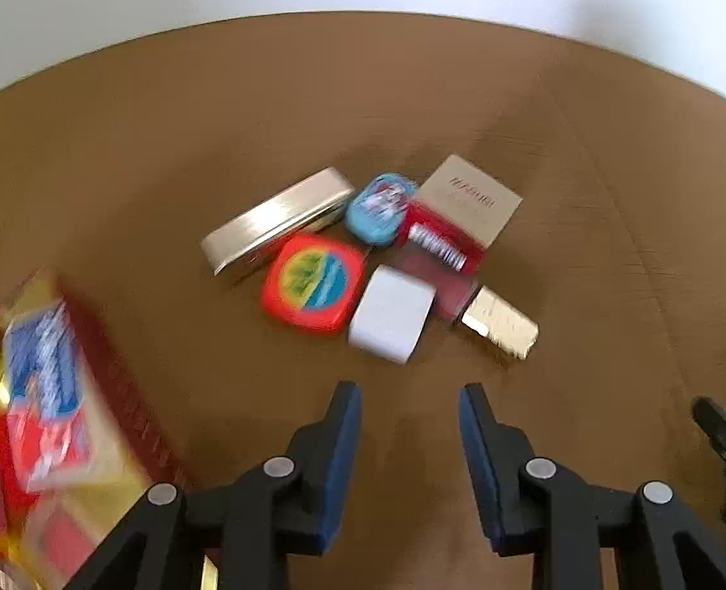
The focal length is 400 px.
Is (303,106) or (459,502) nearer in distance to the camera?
(459,502)

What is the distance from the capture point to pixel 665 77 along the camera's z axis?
1.178 feet

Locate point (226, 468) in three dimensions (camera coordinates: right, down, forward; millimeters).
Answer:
(-70, 87, 177)

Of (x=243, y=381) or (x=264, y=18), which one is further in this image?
(x=264, y=18)

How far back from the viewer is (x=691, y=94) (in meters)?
0.352

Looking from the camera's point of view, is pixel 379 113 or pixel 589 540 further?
pixel 379 113

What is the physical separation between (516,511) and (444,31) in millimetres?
416

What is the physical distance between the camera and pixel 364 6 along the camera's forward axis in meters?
0.333

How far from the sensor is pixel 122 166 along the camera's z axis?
24.7cm

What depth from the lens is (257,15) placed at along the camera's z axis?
331mm

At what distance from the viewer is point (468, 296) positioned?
207mm

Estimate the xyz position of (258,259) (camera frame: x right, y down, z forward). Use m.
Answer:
(-0.059, -0.020, 0.216)

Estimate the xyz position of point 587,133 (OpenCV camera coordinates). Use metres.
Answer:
(0.195, -0.143, 0.286)

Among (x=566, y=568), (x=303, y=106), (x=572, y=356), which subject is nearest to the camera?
(x=566, y=568)

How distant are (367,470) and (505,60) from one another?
373 mm

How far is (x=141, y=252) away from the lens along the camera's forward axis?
0.725 feet

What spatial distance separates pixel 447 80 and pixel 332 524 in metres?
0.332

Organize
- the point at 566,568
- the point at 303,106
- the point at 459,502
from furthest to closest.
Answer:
the point at 303,106 → the point at 459,502 → the point at 566,568

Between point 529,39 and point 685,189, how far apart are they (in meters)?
0.237

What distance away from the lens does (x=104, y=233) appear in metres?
0.226

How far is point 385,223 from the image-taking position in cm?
21.4

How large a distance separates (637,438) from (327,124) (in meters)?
0.300

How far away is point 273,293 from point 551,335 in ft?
0.525
